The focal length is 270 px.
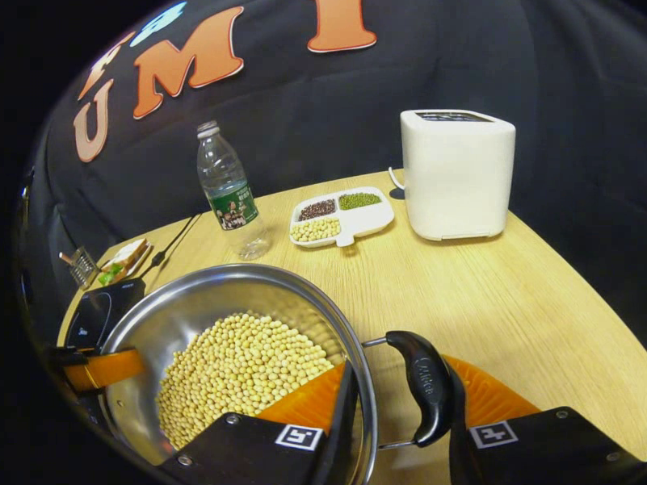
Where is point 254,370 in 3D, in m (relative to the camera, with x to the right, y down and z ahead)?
(-0.065, 0.116, 0.185)

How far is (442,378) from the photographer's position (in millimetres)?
93

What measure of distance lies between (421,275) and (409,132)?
18.1cm

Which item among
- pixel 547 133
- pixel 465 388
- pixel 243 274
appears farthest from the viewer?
pixel 547 133

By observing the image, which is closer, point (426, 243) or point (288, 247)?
point (426, 243)

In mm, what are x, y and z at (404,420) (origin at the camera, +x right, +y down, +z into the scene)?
(46, 145, 136)

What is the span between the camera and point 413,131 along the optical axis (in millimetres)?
236

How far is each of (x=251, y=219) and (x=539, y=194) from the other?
0.766 m

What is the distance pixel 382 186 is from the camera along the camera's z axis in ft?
1.654

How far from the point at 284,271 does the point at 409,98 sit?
2.044ft

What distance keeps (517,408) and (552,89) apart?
0.811 m

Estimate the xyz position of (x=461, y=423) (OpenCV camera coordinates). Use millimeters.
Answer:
(43, 74, 60)

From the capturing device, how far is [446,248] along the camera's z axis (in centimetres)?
28.8

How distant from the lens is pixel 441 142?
0.221 metres

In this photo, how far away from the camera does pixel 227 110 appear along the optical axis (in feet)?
1.853

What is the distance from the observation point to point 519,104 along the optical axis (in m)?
0.473

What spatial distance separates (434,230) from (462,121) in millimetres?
151

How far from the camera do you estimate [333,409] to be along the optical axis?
85mm

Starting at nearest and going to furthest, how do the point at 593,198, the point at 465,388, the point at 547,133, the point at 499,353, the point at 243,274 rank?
the point at 465,388
the point at 499,353
the point at 243,274
the point at 593,198
the point at 547,133

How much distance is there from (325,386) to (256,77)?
0.710 metres

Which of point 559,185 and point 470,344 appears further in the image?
point 559,185

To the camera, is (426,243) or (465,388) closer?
(465,388)

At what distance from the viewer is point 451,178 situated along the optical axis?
242 millimetres
